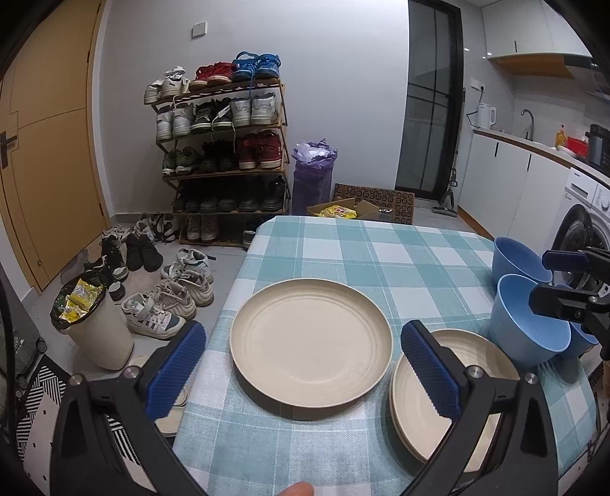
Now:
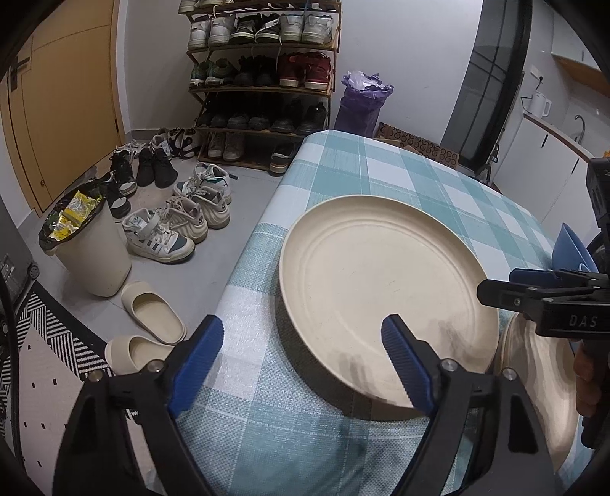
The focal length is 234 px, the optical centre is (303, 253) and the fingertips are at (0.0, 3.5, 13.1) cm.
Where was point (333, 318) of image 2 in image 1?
[266, 363]
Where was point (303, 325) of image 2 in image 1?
[246, 371]
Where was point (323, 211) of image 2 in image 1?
[260, 297]
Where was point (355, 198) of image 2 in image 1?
[284, 283]
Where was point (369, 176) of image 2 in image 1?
[303, 256]
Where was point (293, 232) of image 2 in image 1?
[238, 315]
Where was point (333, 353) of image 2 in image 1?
[265, 382]
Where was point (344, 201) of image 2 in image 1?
[275, 287]
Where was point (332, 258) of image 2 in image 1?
[267, 327]
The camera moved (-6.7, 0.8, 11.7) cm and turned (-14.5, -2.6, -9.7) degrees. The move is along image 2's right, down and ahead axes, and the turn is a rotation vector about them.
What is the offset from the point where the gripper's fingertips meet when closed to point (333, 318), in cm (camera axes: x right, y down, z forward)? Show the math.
Match in image 1: (266, 363)
Lens distortion: too large to triangulate
Estimated depth ≈ 15.5 cm
Right of the camera = (x − centre x) × depth ÷ focal length = (333 − 303) × 15.5 ÷ 234 = 2.0 cm
Down from the camera = (y − centre y) × depth ÷ focal length = (318 − 253) × 15.5 ÷ 234 = 4.3 cm
From the fingertips = (right, down, depth) − fingertips = (2.0, 4.3, 15.5) − (0.0, 3.5, 13.1) = (2.0, 0.8, 2.4) cm
Is that point where the fingertips would close? no
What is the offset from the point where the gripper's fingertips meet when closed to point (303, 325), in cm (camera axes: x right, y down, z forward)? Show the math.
Match in image 1: (246, 371)
Lens distortion: too large to triangulate
Estimated depth ≈ 13.6 cm
Right of the camera = (x − centre x) × depth ÷ focal length = (303 − 303) × 13.6 ÷ 234 = 0.0 cm
Down from the camera = (y − centre y) × depth ÷ focal length = (325 − 253) × 13.6 ÷ 234 = 4.2 cm
From the fingertips = (right, down, depth) − fingertips = (0.0, 4.2, 13.6) − (0.0, 3.5, 13.1) = (0.0, 0.7, 0.5) cm
Is that point where the fingertips would close? yes
